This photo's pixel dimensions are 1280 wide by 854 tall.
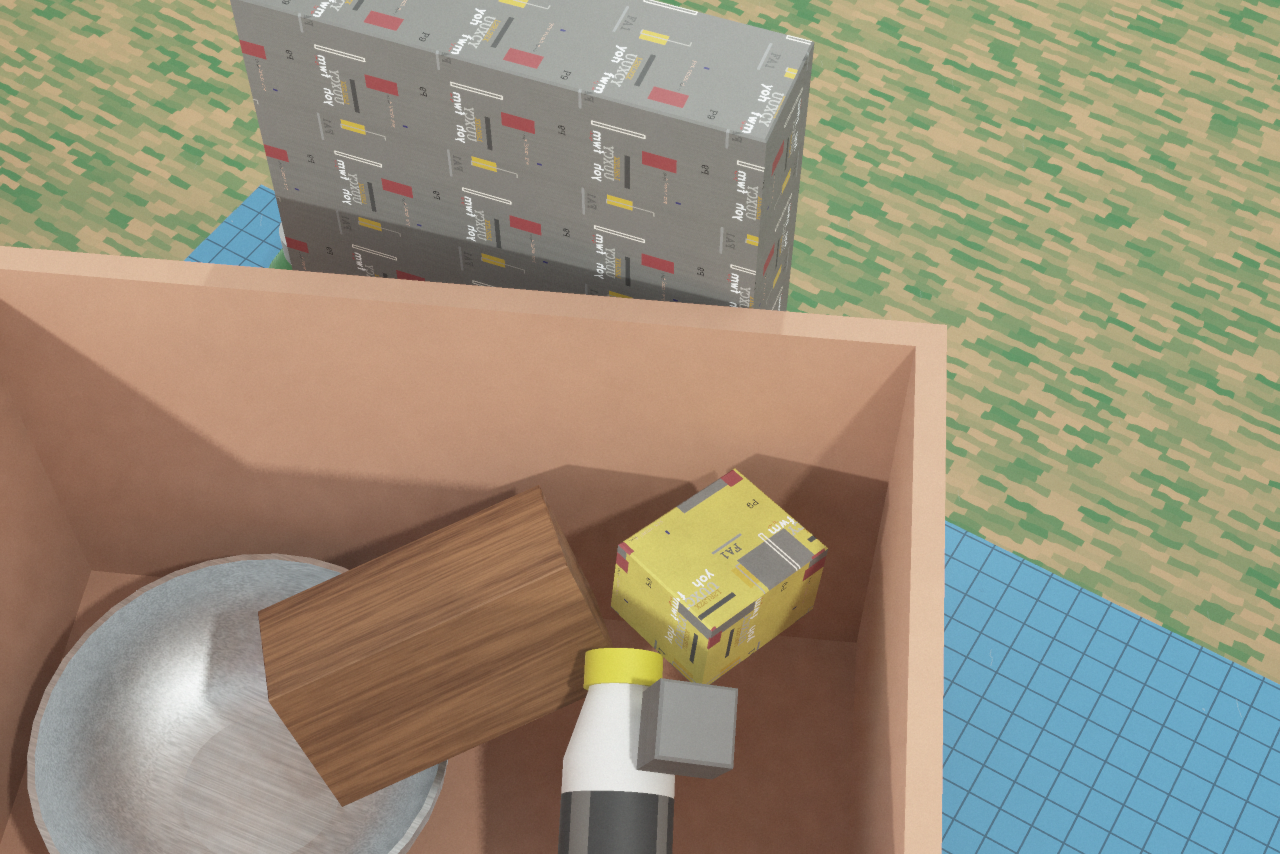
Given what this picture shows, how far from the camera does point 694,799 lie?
784mm

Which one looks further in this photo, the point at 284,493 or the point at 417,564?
the point at 284,493

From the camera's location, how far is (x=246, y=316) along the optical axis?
68.2 cm

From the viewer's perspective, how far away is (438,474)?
75.4 cm

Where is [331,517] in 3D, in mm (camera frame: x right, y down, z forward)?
(-134, 39, 791)

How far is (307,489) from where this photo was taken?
774 mm

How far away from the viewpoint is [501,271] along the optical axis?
0.704 meters

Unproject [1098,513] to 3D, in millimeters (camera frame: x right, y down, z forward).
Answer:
(405, 76, 1605)

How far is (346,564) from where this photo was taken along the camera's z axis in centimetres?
82.2

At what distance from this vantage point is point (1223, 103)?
1.908 metres

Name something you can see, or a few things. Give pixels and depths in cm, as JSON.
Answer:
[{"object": "block", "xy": [687, 729], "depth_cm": 64.4}, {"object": "bowl", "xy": [196, 732], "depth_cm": 79.7}]

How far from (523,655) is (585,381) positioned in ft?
0.354

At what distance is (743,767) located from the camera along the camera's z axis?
793mm

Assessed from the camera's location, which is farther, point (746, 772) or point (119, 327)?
point (746, 772)

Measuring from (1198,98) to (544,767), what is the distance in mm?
1377

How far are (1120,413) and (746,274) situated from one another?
3.596 feet

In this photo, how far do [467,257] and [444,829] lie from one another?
248 mm

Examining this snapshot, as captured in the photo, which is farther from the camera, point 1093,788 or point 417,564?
point 1093,788
